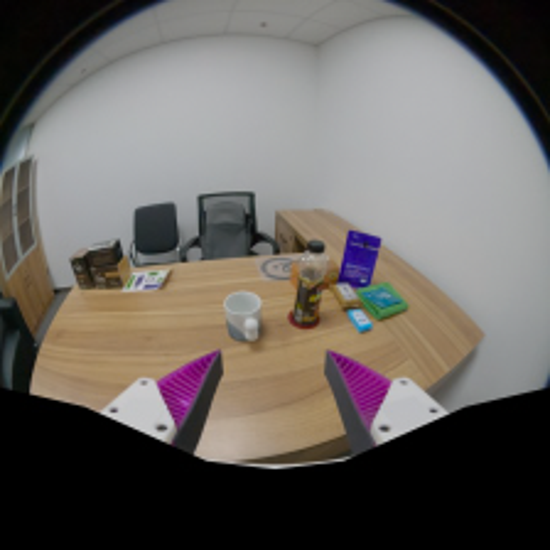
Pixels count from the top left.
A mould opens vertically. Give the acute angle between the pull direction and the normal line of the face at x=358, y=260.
approx. 80°

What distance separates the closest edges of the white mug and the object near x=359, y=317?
approx. 252 mm

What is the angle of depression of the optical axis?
approx. 31°

